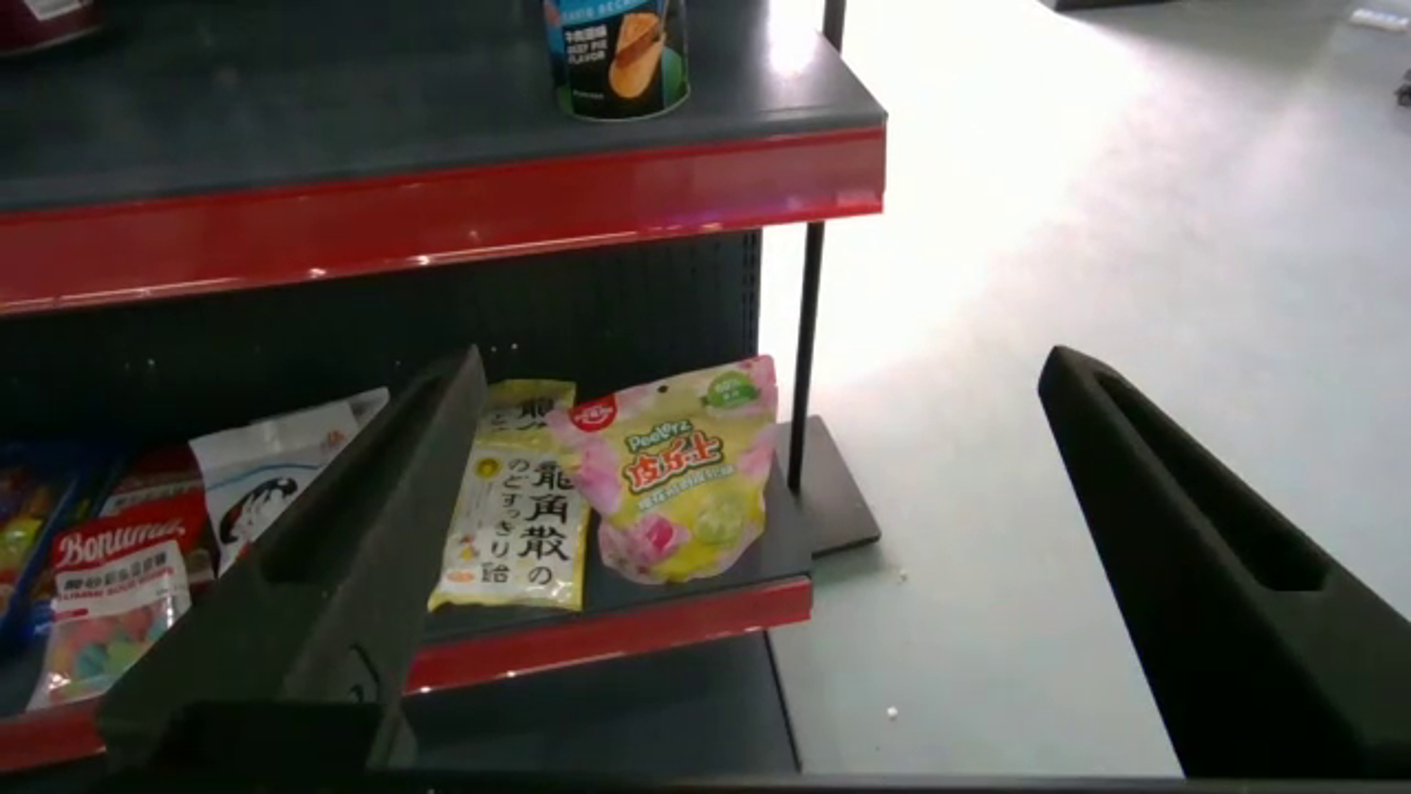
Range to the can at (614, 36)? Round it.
31 centimeters
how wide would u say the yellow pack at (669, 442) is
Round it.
15 centimeters
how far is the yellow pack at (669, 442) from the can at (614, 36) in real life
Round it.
31 centimeters
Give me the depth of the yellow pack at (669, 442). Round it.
56 centimeters
